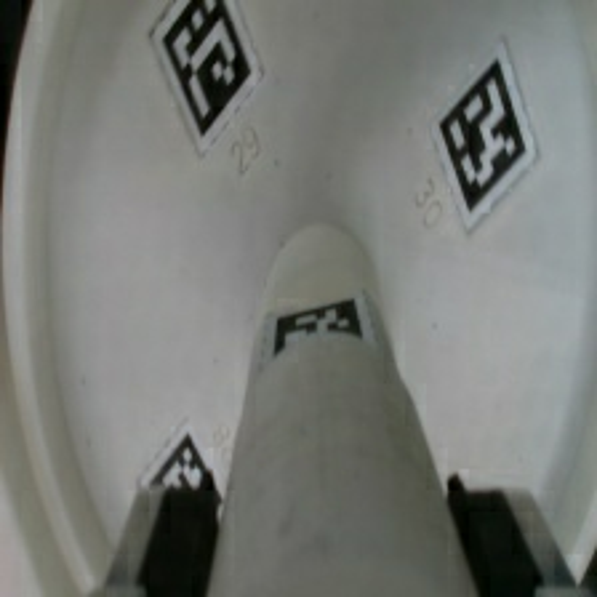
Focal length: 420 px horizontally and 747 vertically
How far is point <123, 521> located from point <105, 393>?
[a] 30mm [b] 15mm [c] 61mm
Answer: a
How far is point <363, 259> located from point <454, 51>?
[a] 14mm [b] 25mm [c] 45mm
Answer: c
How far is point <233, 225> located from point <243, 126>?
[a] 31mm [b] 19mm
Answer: b
